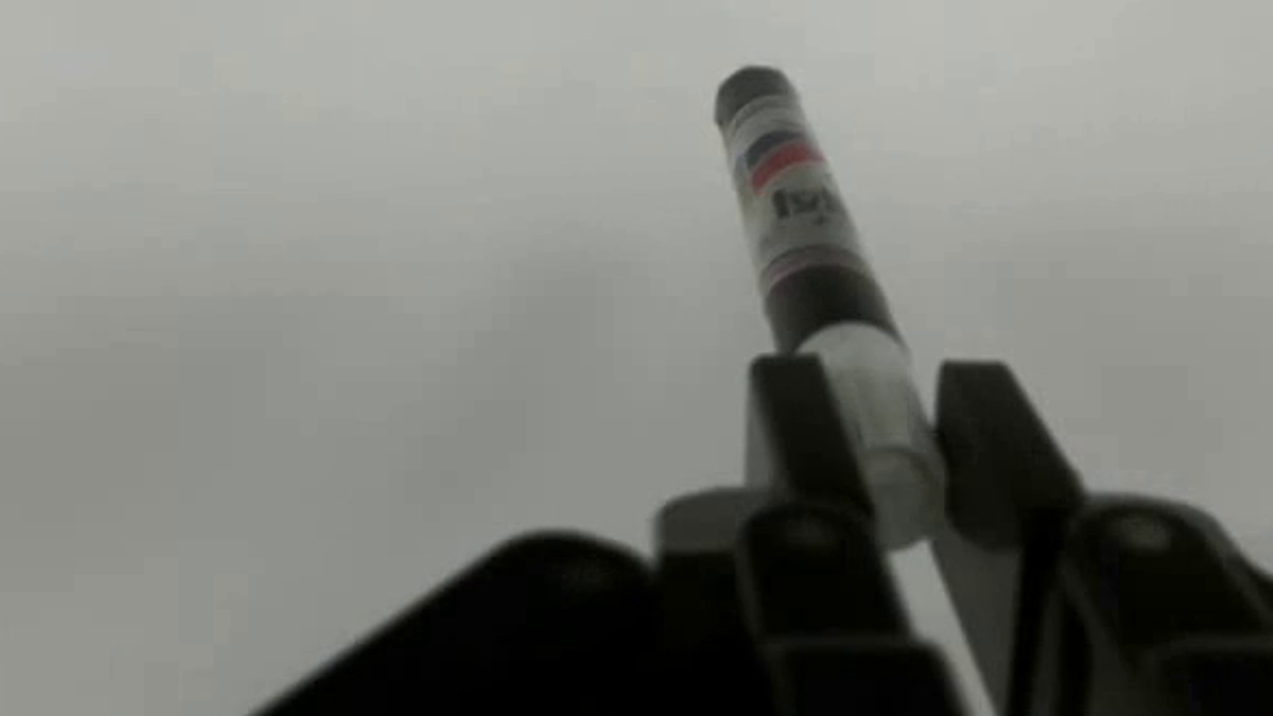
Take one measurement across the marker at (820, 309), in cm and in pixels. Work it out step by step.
Actual span ≈ 1.4 cm
Endpoints: (770, 330), (879, 285)
Span in pixels = √((879 - 770)² + (330 - 285)²) = 118 px
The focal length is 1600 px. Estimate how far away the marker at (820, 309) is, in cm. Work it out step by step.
Distance from the camera = focal length · actual span / span in pixels = 1600 · 1.4 / 118 = 19.0 cm
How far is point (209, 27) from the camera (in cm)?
41.1
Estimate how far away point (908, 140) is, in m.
0.413
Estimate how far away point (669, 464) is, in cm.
41.1
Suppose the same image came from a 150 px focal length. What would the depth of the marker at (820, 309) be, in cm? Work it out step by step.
Distance from the camera = focal length · actual span / span in pixels = 150 · 1.4 / 118 = 1.8 cm
